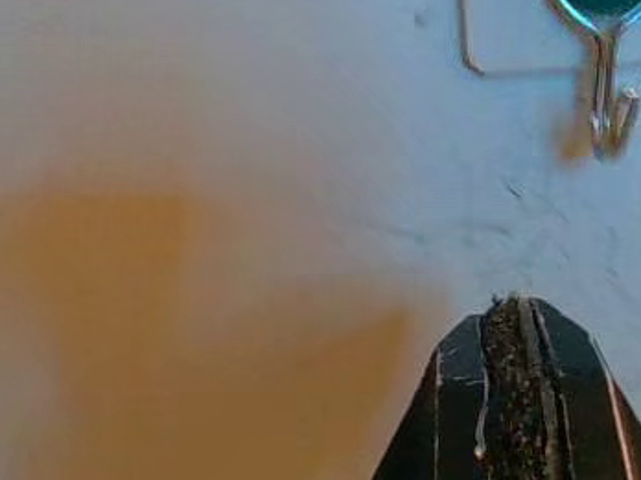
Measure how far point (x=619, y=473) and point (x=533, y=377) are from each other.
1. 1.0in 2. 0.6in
2
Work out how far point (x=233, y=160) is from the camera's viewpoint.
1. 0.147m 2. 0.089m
1
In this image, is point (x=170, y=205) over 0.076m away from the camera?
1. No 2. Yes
2
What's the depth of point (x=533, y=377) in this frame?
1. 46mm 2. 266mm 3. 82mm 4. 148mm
3
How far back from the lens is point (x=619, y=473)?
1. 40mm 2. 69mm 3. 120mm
2
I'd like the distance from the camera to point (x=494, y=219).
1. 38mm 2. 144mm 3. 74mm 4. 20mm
2
